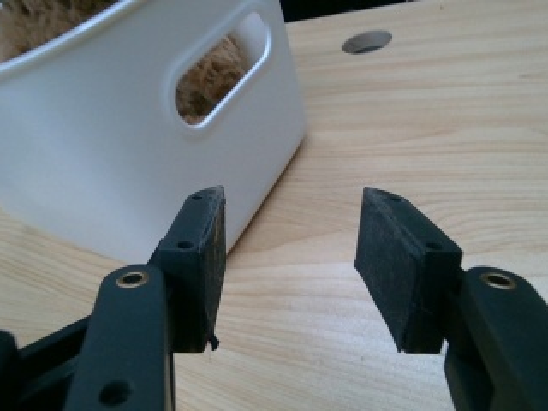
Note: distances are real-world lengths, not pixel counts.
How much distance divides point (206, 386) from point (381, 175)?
0.16 m

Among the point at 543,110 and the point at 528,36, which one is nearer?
the point at 543,110

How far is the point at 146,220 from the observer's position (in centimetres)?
17.8

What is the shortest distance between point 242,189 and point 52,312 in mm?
158

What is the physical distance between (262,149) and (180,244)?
0.523 ft

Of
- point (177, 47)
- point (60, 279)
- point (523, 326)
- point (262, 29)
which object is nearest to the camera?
point (523, 326)

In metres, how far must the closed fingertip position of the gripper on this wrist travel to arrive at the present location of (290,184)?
0.15

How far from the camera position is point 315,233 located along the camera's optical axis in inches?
9.00

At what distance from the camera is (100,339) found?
0.06 m

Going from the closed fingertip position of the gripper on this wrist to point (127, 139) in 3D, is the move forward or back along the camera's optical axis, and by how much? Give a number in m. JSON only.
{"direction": "forward", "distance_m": 0.038}

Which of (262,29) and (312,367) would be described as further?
(262,29)

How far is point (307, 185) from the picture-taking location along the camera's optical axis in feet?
0.85

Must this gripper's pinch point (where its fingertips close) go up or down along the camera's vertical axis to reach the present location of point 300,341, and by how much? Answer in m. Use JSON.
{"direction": "down", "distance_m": 0.061}

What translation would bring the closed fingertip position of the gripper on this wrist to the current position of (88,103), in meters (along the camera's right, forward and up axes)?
(-0.074, 0.023, 0.044)

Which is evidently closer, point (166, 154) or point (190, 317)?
point (190, 317)

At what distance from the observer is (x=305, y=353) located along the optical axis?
0.18m

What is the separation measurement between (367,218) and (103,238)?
0.579 feet

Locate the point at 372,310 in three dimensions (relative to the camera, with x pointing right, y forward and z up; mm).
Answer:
(48, 185, -52)

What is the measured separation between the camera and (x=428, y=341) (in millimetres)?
80

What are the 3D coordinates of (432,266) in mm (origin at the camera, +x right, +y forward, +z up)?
(31, 73, -12)

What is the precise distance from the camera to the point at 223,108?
0.19 meters

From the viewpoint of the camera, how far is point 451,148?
0.801ft

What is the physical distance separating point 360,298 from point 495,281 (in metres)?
0.12

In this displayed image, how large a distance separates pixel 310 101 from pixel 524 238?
0.20 metres

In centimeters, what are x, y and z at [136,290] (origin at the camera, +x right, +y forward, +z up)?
(-2.5, 6.7, -1.5)

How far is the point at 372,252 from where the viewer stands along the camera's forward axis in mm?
96

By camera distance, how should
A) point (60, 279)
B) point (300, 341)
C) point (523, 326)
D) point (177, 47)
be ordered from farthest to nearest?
1. point (60, 279)
2. point (300, 341)
3. point (177, 47)
4. point (523, 326)
